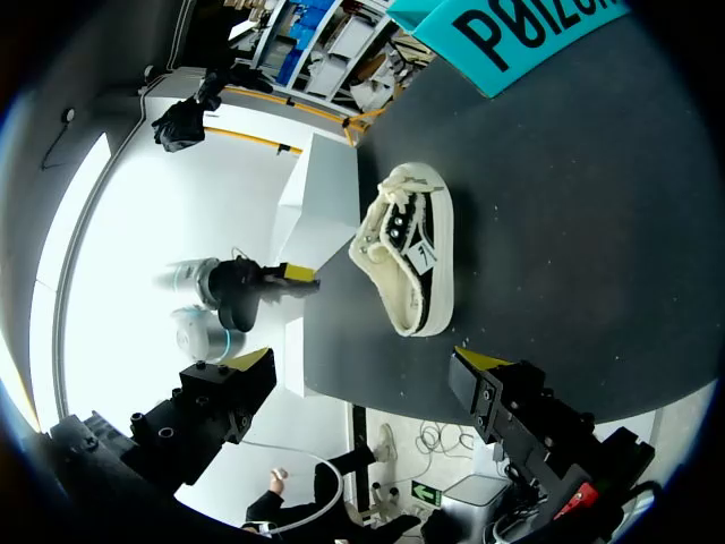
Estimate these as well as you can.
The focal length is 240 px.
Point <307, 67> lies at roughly 72 inches from the camera.
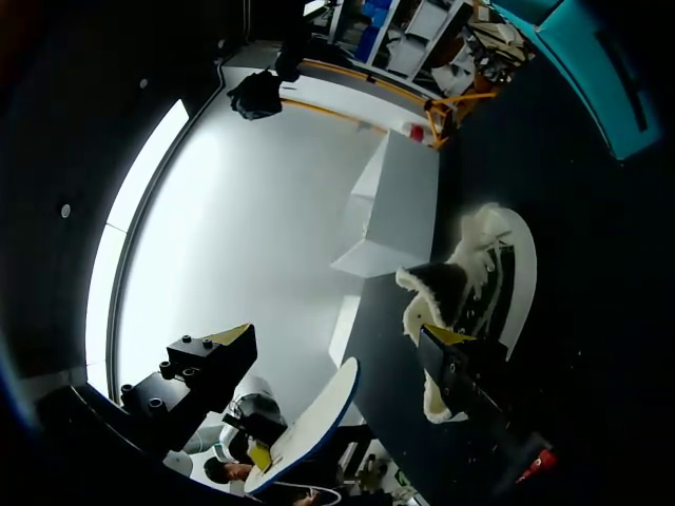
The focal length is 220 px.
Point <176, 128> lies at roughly 51 inches from the camera.
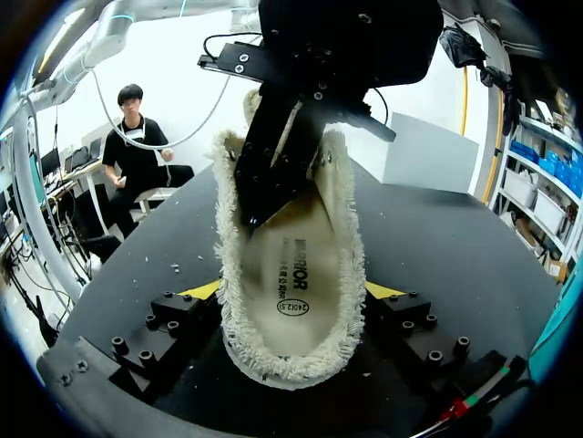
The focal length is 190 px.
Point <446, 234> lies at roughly 8 inches from the camera.
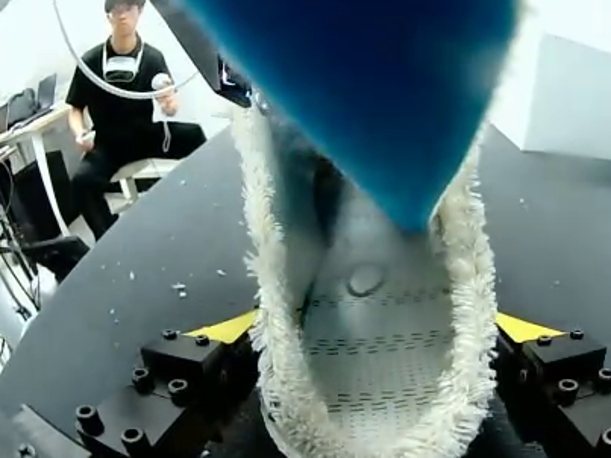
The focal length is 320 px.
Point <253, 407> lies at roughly 4 inches from the camera.
